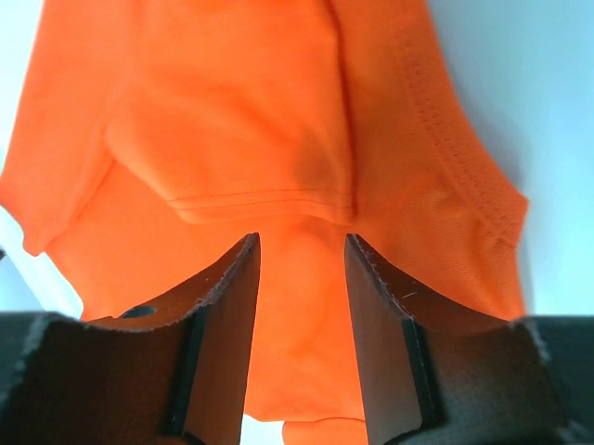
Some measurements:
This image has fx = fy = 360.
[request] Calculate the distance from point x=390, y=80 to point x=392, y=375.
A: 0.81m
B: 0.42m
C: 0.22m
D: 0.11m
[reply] D
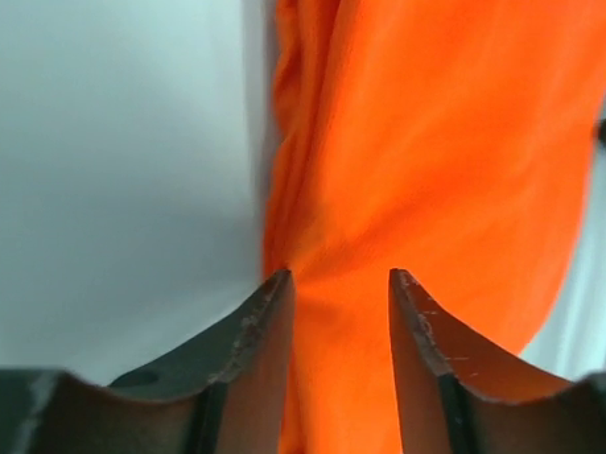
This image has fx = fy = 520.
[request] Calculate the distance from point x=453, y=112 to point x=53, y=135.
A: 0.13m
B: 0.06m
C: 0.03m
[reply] A
